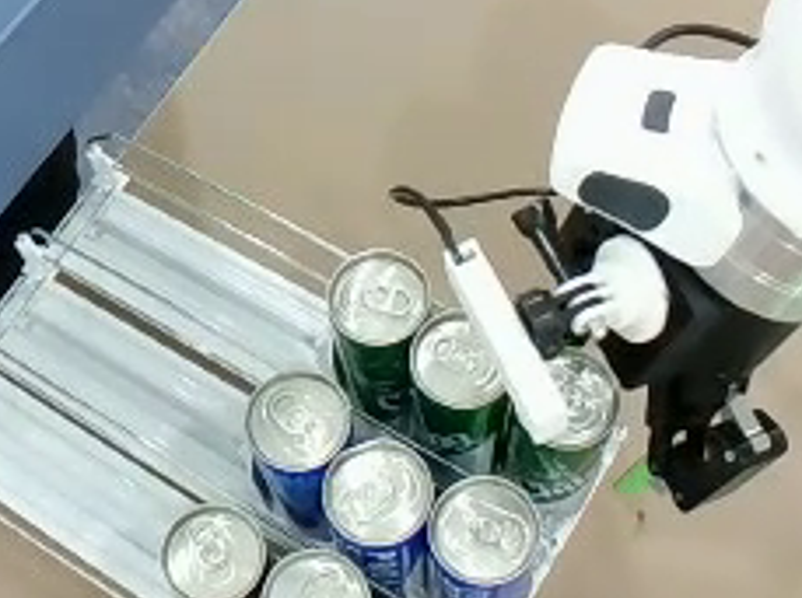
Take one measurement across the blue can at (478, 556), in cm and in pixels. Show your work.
Real size ≈ 4.8 cm
Opposite edges: (432, 556), (537, 556)
Size in pixels = 537 − 432 = 105 px
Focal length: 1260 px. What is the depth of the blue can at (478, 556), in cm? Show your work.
Distance = focal length × real size ÷ size in pixels = 1260 × 4.8 ÷ 105 = 57.6 cm
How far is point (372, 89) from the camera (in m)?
0.831
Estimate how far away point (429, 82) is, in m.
0.829
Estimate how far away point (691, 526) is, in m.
0.690
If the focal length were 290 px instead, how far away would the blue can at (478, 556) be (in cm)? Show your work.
Distance = focal length × real size ÷ size in pixels = 290 × 4.8 ÷ 105 = 13.3 cm
